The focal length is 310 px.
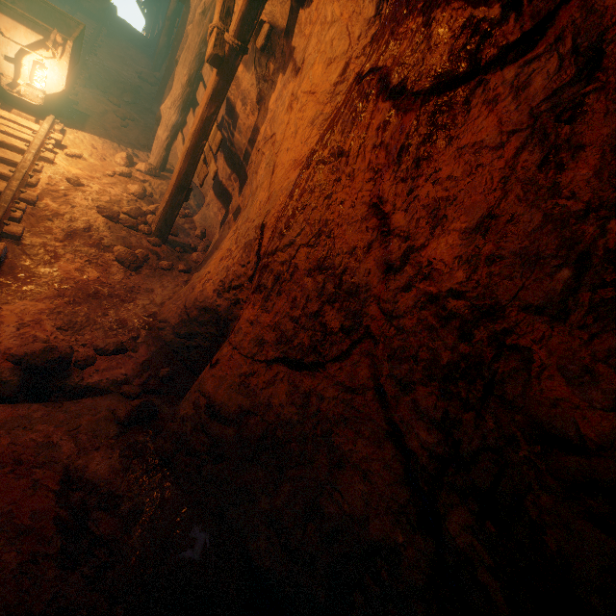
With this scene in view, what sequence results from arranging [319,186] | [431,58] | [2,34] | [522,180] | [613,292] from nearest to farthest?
[613,292] → [522,180] → [431,58] → [319,186] → [2,34]

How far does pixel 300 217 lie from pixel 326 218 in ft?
0.89

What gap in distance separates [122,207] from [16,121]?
2.18 m

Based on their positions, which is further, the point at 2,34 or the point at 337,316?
the point at 2,34

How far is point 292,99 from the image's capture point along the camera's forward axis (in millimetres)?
3293

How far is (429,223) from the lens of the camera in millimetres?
1558

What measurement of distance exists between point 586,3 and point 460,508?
6.75 ft

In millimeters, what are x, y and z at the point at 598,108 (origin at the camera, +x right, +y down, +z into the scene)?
(1011, -696, 1073)

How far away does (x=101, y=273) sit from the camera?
4.07m

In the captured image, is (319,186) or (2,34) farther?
(2,34)

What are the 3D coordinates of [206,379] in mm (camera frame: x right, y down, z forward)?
(-869, 614, 2637)

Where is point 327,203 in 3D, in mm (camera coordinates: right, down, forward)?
(145, -765, 2256)

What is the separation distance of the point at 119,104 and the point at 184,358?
24.7 ft

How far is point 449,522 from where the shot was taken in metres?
1.42

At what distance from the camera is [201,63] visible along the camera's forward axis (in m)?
5.59

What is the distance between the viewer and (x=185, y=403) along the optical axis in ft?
8.72

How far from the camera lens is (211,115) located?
3975mm

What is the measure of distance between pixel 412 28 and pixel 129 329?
12.2ft

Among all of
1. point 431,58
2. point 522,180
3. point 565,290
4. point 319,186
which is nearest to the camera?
point 565,290

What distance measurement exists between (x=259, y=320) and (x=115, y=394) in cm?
180

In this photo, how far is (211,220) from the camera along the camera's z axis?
5949mm

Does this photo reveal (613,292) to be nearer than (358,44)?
Yes

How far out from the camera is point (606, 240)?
39.1 inches
